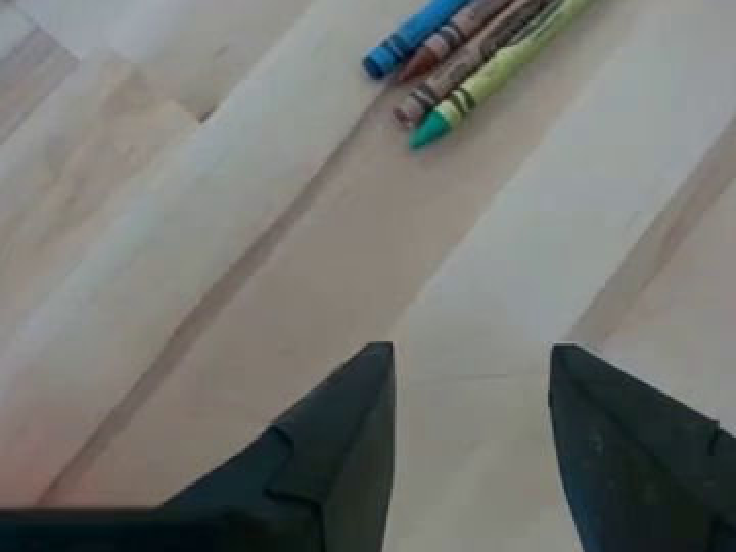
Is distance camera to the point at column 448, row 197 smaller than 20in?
Yes
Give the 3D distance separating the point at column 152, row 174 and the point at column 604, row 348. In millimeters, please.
153
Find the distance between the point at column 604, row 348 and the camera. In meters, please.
0.20
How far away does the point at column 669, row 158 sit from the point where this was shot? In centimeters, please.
21
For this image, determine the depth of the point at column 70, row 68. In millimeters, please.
217
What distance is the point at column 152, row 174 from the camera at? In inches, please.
8
